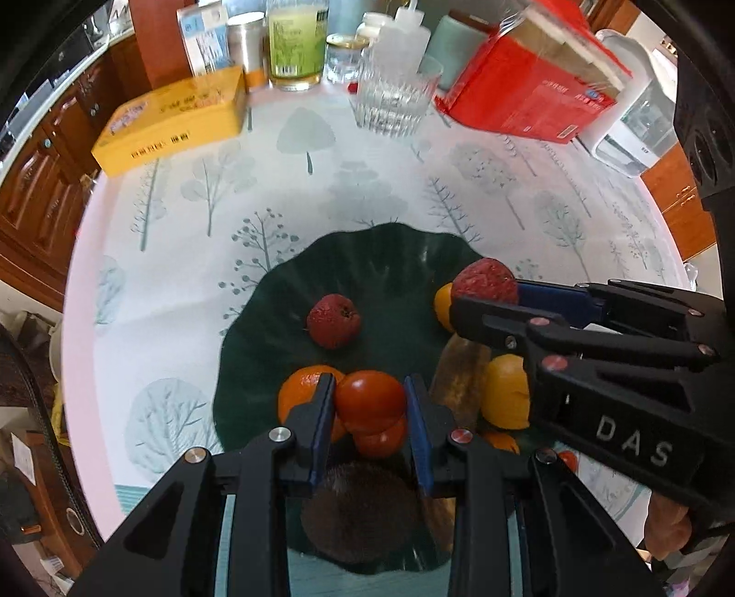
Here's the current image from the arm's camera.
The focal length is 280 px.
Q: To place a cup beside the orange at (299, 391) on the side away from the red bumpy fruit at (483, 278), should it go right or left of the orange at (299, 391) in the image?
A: left
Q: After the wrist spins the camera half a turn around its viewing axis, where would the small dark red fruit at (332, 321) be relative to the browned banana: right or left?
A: right
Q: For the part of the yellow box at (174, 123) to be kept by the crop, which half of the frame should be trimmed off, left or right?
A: right
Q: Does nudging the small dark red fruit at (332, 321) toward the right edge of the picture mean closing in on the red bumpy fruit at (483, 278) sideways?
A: yes
